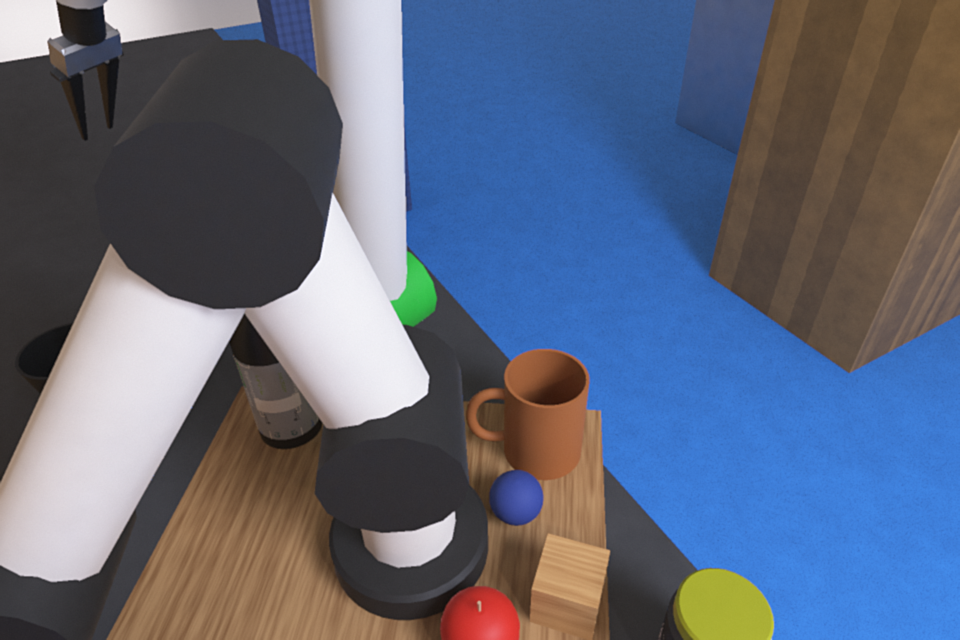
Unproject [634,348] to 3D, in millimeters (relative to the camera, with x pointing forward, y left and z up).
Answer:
(1890, -429, -79)

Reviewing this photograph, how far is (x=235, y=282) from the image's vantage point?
13.48 inches

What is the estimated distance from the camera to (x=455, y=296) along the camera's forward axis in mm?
2089

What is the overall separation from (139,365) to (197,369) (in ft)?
0.101

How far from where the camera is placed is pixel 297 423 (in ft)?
2.208

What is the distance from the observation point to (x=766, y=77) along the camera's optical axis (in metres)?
1.719

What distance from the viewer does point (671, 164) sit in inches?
107.89

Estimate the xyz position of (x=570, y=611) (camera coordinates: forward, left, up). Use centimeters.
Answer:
(51.7, -6.9, -22.1)

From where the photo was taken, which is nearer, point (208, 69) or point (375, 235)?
point (208, 69)

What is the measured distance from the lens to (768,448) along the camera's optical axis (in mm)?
1609

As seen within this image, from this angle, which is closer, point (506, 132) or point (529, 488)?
point (529, 488)

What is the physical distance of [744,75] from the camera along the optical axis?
263.2 centimetres

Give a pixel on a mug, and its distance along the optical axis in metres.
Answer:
(535, 426), 0.608 metres

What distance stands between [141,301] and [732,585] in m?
0.413

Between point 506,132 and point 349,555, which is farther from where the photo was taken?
point 506,132

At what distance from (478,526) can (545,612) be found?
8.7 cm

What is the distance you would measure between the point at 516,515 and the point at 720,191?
7.402 feet

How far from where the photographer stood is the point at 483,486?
0.650 meters
